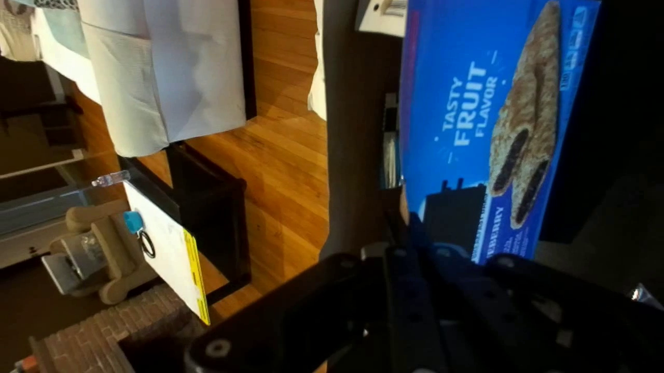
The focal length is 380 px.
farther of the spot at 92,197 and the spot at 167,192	the spot at 92,197
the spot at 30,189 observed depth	4.73 m
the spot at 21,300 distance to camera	4.25 m
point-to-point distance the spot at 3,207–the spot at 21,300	1.18 m
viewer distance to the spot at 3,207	4.58 m
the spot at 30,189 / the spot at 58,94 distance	1.35 m
